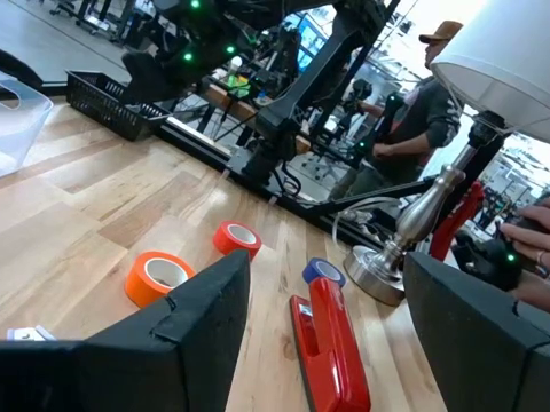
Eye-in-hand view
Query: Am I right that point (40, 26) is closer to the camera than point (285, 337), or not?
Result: nope
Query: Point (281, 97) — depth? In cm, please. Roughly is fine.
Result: 73
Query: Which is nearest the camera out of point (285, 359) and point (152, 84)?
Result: point (285, 359)
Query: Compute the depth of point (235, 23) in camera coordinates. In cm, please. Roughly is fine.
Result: 53
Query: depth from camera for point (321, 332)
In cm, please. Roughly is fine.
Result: 39
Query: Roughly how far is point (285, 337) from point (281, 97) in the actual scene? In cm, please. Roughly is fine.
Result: 48
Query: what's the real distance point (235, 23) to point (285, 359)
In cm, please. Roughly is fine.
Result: 45
